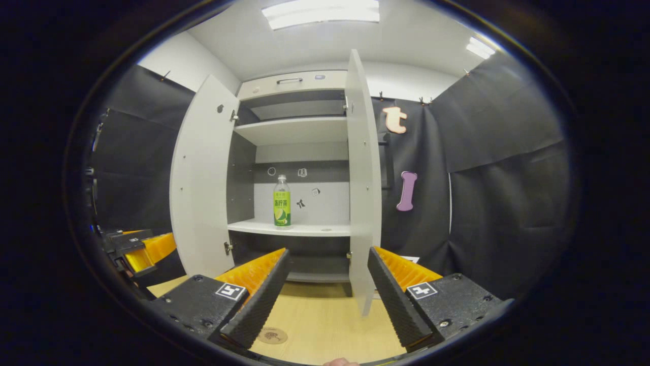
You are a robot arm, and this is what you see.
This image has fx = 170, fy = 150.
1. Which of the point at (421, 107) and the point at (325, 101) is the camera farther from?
The point at (421, 107)
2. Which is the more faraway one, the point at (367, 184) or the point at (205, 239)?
The point at (205, 239)
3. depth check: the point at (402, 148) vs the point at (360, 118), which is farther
The point at (402, 148)
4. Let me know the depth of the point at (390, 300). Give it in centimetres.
8 cm
